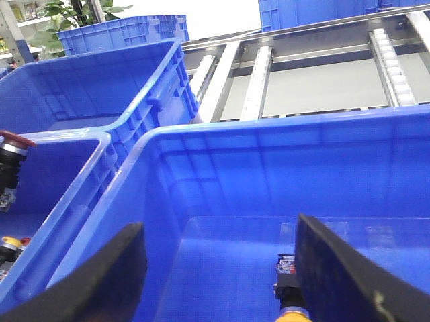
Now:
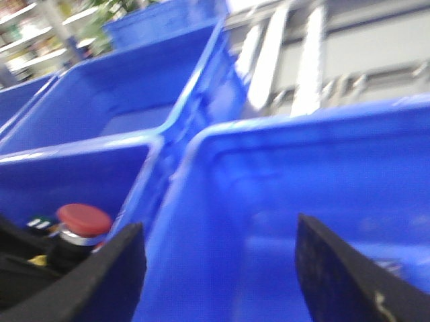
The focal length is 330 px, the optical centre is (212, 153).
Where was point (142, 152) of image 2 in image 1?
[88, 148]
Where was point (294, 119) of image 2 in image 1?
[235, 125]
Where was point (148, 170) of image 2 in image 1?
[94, 161]
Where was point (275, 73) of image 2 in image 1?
[222, 97]
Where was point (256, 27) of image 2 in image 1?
[210, 56]
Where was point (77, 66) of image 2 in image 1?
[27, 66]
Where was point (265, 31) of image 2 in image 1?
[217, 61]
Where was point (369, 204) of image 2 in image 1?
[291, 211]
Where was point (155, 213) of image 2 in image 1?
[95, 203]
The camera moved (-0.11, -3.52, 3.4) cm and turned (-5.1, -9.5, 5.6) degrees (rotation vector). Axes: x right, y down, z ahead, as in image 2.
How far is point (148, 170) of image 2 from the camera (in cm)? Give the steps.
In image 1: (94, 161)
Lens distortion: small
With the camera's turn undone = (94, 161) rotated by (5.1, 9.5, -5.6) degrees = (153, 140)
Disparity in y = 140 - 170 = -30 px
Pixels from centre = 140 - 153 = -13 px
Depth = (focal length * move down - pixels from centre * move ahead) / disparity = (330 * (-3.52) - (-13) * 3.4) / (-30) = (-1161.6 - (-44.2)) / (-30) = -1117.4 / (-30) = 37.2 cm
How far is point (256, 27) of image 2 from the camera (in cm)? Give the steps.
In image 1: (210, 56)
Lens distortion: small
With the camera's turn undone = (210, 56) rotated by (5.1, 9.5, -5.6) degrees = (254, 20)
Disparity in y = 20 - 27 = -7 px, too small to triangulate
Depth by eye ~ 95.3 cm
